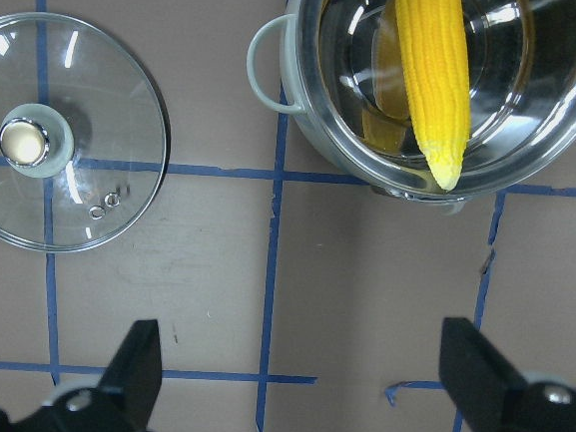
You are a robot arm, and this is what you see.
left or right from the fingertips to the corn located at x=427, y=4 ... right
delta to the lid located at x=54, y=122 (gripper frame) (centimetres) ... left 21, then up 7, then forward 29
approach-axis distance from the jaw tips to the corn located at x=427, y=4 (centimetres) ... 24
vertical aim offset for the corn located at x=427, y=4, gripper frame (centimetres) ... up 16
